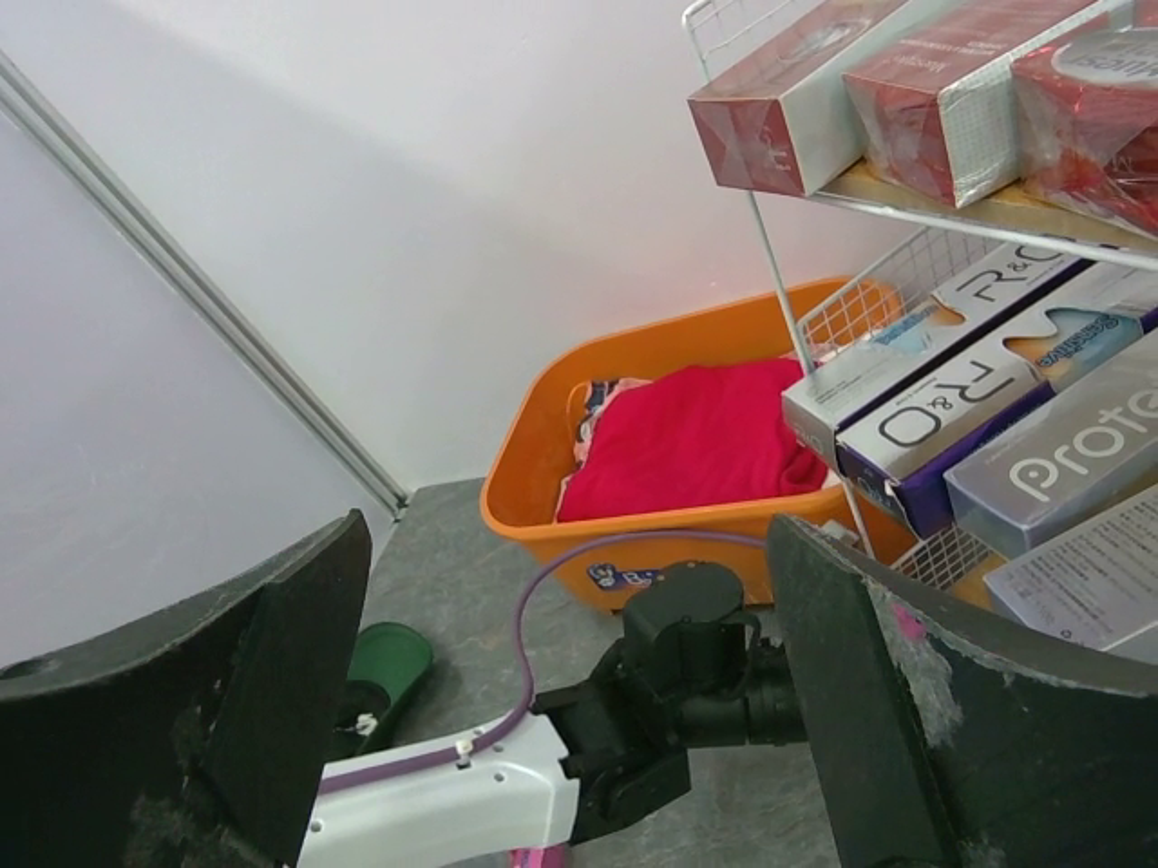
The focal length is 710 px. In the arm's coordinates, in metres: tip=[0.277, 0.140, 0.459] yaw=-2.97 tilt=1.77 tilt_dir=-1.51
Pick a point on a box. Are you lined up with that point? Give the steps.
Box: at (934, 103)
Spot straight below the gripper: (793, 835)
Offset right in the picture ≈ 0.122 m
Offset up in the picture ≈ 0.104 m
Picture right, in the arm's axes = (cos(yaw), sin(yaw)) = (cos(-2.97), sin(-2.97)) = (-0.985, -0.171)
Picture up, in the arm's axes = (-sin(yaw), cos(yaw)) = (0.171, -0.985)
Move = offset right × picture right + offset up × picture up = 0.122 × (-0.985, -0.171) + 0.104 × (0.171, -0.985) = (-0.102, -0.123) m
New position = tip + move = (0.277, 0.140) + (-0.102, -0.123) = (0.175, 0.017) m
Distance to move = √((-0.102)² + (-0.123)²) = 0.160 m
Lined up (within 0.02 m)? 0.160 ≥ 0.02, so no
